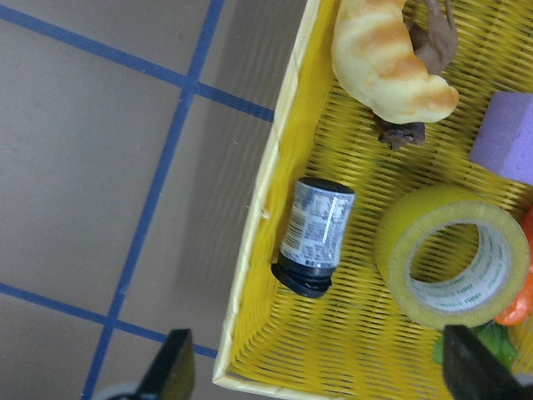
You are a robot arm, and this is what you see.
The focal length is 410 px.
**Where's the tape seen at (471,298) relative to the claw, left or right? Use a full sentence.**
Aligning the TCP with the tape seen at (471,298) requires a shift to the right.

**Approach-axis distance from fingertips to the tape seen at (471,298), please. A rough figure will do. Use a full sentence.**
Along where the gripper points, the separation between its tips and the tape seen at (471,298) is 176 millimeters.

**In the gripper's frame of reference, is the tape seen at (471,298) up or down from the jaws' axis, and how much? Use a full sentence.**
The up/down move of the end effector in its own frame that lines it up with the tape seen at (471,298) is 54 millimeters down.

